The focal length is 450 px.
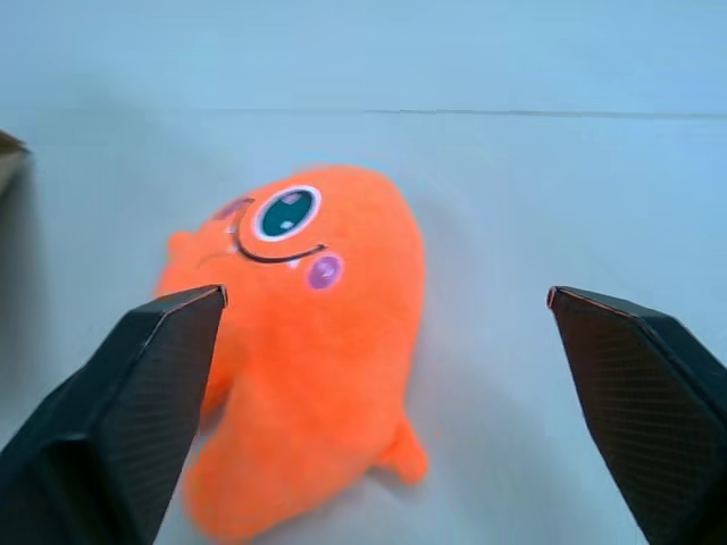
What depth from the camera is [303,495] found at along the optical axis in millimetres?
119

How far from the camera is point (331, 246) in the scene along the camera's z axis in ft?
0.491

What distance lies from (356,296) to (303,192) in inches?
2.00

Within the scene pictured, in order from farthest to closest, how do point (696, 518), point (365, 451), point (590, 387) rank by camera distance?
point (365, 451)
point (590, 387)
point (696, 518)

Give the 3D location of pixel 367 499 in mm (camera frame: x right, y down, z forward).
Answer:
(3, 71, 140)

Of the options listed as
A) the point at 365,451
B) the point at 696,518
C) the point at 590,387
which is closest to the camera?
the point at 696,518

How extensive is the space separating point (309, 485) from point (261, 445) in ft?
0.054

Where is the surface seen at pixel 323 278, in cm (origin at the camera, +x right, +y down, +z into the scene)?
(-1.1, 0.2, 14.3)

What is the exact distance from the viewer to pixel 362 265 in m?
0.146

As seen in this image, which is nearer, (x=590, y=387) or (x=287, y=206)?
(x=590, y=387)

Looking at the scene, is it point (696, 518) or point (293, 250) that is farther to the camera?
point (293, 250)

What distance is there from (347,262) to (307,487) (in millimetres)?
67

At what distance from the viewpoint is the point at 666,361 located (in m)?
0.066

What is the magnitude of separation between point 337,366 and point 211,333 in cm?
4.6

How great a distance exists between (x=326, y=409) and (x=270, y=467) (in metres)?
0.021

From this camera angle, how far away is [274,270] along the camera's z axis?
0.148 m

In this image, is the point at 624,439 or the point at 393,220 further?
the point at 393,220

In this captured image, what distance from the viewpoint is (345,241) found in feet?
0.495

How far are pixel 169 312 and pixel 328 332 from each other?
6.6 cm

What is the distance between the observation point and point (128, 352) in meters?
0.064

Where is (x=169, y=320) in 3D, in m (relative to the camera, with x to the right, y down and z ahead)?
(-0.031, 0.008, 0.074)

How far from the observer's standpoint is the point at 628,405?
0.072m

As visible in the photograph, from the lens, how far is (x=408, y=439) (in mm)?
139
